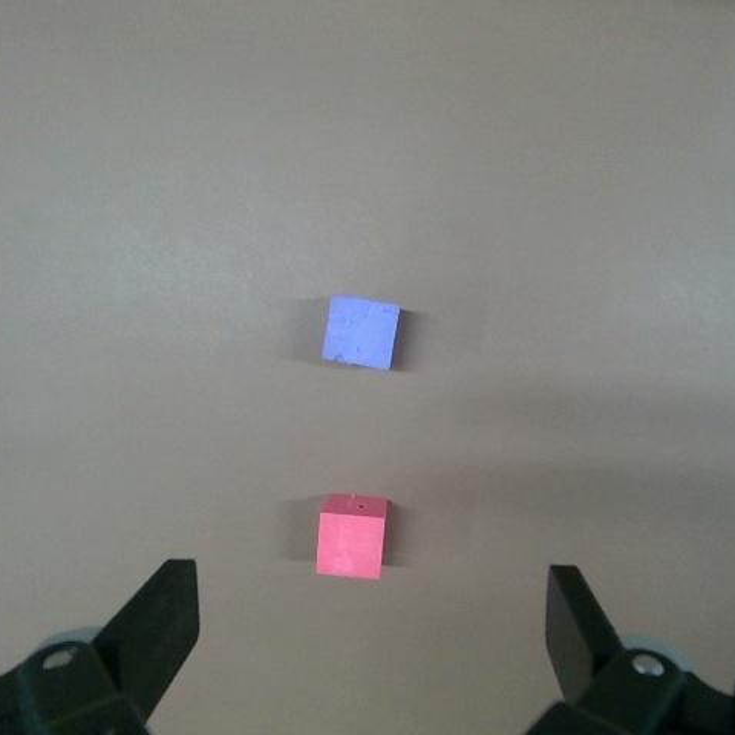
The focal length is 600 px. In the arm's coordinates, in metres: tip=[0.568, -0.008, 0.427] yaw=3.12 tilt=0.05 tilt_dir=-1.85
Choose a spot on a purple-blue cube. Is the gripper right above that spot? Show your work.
Purple-blue cube: at (360, 337)
Where the gripper would land: (395, 420)
Error right in the image ≈ -0.029 m
Error up in the image ≈ 0.082 m
Image right, in the arm's axes = (cos(yaw), sin(yaw)) = (cos(3.12), sin(3.12)) = (-1.000, 0.022)
Image up, in the arm's axes = (-sin(yaw), cos(yaw)) = (-0.022, -1.000)
Move = error right × image right + error up × image up = -0.029 × (-1.000, 0.022) + 0.082 × (-0.022, -1.000) = (0.027, -0.083) m
Goal = tip + move = (0.568, -0.008) + (0.027, -0.083) = (0.595, -0.091) m
Distance to move = √(0.027² + (-0.083)²) = 0.087 m
Lined up (within 0.02 m)? 0.087 ≥ 0.02, so no
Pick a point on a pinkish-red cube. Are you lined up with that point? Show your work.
Pinkish-red cube: at (352, 519)
Where the gripper would land: (395, 420)
Error right in the image ≈ -0.040 m
Error up in the image ≈ -0.084 m
Image right, in the arm's axes = (cos(yaw), sin(yaw)) = (cos(3.12), sin(3.12)) = (-1.000, 0.022)
Image up, in the arm's axes = (-sin(yaw), cos(yaw)) = (-0.022, -1.000)
Move = error right × image right + error up × image up = -0.040 × (-1.000, 0.022) + (-0.084) × (-0.022, -1.000) = (0.042, 0.083) m
Goal = tip + move = (0.568, -0.008) + (0.042, 0.083) = (0.610, 0.075) m
Distance to move = √(0.042² + 0.083²) = 0.093 m
Lined up (within 0.02 m)? 0.093 ≥ 0.02, so no
